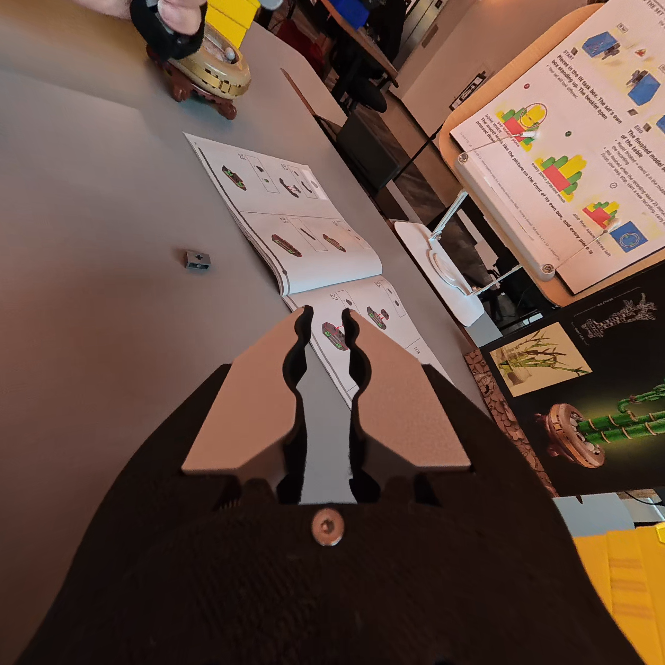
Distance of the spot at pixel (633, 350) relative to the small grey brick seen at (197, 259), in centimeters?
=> around 41.7 centimeters
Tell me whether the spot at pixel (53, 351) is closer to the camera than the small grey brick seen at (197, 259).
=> yes
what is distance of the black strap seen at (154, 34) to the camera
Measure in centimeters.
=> around 18.4 centimeters
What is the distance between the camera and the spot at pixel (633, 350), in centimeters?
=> around 28.3 centimeters
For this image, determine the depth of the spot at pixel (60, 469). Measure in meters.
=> around 0.118 meters
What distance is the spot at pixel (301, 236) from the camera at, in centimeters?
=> around 29.7 centimeters
